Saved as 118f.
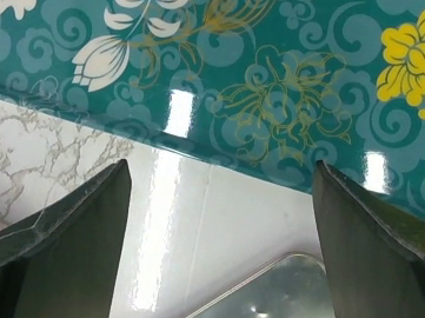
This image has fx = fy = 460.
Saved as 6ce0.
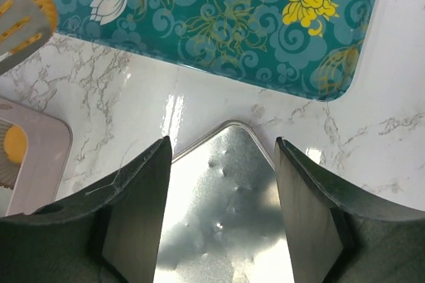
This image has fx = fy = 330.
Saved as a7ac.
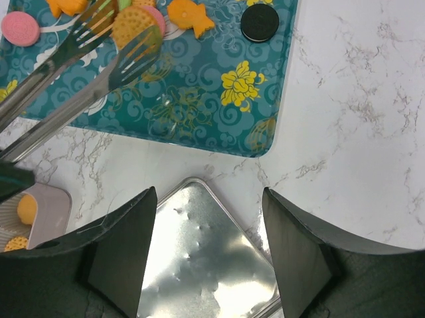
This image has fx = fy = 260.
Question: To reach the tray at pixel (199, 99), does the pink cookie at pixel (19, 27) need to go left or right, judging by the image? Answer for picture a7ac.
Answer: Right.

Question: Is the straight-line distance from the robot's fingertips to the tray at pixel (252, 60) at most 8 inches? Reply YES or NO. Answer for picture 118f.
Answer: YES.

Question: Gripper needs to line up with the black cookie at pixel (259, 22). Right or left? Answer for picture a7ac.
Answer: Right.

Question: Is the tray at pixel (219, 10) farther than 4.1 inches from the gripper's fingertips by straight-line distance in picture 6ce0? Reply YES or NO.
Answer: YES.

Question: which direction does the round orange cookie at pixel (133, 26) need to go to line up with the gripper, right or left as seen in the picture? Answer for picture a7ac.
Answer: Right.

